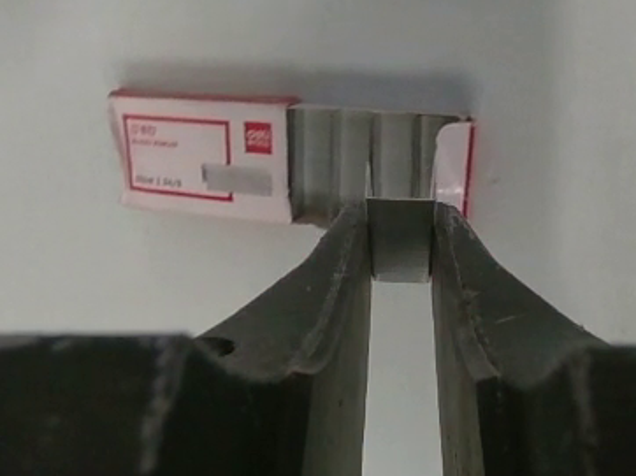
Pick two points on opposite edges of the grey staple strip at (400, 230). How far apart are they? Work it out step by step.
Physical size ≈ 1.7 cm
Opposite edges: (400, 199), (400, 281)
Size in pixels = 281 - 199 = 82 px
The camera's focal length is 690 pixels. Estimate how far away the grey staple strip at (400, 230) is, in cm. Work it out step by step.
Distance = focal length × physical size / size in pixels = 690 × 1.7 / 82 = 14.3 cm
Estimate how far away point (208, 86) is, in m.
0.229
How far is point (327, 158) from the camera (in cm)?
21.3
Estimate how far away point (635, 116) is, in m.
0.187
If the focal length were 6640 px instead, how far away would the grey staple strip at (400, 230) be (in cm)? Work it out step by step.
Distance = focal length × physical size / size in pixels = 6640 × 1.7 / 82 = 137.7 cm
